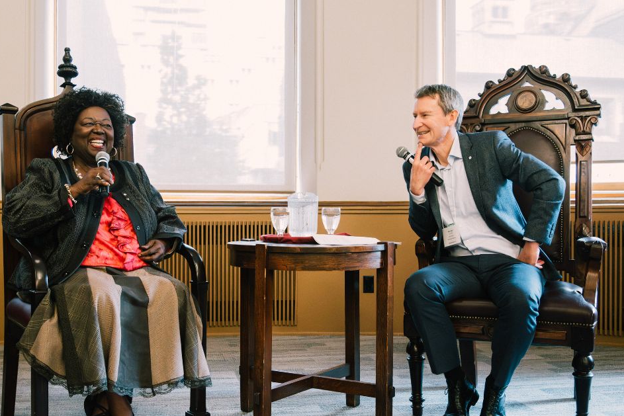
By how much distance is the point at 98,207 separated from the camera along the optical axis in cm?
221

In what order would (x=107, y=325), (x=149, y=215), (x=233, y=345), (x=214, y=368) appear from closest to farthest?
1. (x=107, y=325)
2. (x=149, y=215)
3. (x=214, y=368)
4. (x=233, y=345)

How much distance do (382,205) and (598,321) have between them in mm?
1443

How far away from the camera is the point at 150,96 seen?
156 inches

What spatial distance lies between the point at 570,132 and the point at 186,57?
2316 mm

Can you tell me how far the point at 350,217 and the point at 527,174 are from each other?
156 cm

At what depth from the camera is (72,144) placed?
7.64 ft

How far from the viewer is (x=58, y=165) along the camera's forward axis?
225 centimetres

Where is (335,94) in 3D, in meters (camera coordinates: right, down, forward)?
(0.14, -0.69, 3.92)

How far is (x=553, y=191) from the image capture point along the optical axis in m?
2.42

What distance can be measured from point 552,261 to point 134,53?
2699 millimetres

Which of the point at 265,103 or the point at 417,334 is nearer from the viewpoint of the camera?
the point at 417,334

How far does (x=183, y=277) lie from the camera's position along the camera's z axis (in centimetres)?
396

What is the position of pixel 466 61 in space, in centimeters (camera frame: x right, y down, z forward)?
(97, -93, 412)

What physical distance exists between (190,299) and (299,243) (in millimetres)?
404

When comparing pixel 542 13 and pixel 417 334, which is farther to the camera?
pixel 542 13

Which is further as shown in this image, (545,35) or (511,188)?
(545,35)

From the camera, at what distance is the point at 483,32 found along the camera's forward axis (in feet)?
13.5

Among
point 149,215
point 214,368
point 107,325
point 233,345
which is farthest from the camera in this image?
point 233,345

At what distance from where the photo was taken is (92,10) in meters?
3.90

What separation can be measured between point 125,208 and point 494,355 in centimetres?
137

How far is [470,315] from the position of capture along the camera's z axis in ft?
7.36

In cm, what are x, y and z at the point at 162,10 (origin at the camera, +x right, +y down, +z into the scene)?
(-93, -123, 397)
